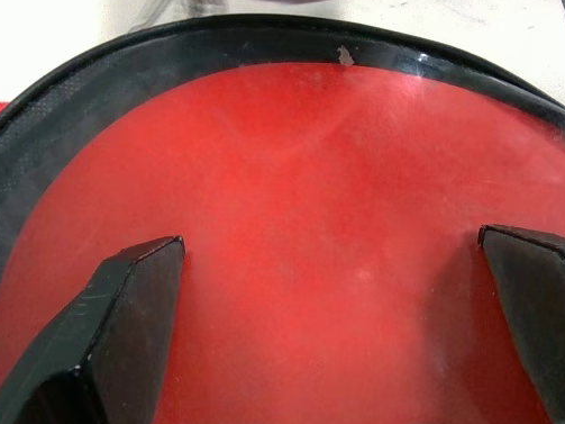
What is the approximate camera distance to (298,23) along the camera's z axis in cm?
13.0

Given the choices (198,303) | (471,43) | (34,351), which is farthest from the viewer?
(471,43)

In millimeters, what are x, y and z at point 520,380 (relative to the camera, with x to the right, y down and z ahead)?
(50, 36, 93)

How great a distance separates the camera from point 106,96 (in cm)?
12.0

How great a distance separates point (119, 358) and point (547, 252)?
74mm

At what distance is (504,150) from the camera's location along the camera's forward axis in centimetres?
11.7

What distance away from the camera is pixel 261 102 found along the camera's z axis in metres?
0.12

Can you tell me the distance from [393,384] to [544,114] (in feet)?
0.28

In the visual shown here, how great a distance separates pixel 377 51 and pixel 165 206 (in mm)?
77

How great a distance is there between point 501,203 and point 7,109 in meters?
0.13

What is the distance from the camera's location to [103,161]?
4.52 inches

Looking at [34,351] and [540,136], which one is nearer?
[34,351]

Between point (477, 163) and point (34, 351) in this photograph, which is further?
point (477, 163)

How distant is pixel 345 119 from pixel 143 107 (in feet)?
0.18

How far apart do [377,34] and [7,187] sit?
109 mm

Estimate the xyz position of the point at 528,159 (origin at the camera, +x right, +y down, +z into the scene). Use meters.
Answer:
(0.066, -0.014, 0.116)

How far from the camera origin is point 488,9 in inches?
6.35

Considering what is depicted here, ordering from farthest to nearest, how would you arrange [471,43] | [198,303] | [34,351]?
[471,43] → [198,303] → [34,351]

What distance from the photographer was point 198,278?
10.2 centimetres

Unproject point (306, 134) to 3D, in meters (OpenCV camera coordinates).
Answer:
(0.007, -0.021, 0.121)

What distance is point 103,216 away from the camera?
0.11 m

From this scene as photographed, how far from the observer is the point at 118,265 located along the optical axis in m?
0.08
